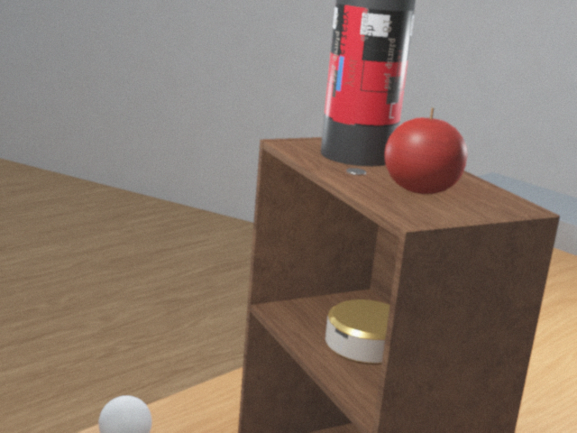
Operator: Is the separation between point 437,150 and the camera under 20 inches? Return a boolean.
Robot: False
Operator: Tell me the distance from the viewpoint to the can seen at 358,330. Measure in inches.
Robot: 32.0 inches.
Operator: Could you figure out which of point 251,379 and point 29,311 is farther away?
Robot: Point 29,311.
Operator: Checking: how far is point 177,390 from my camera right now? Measure in inches.
Robot: 95.0 inches.
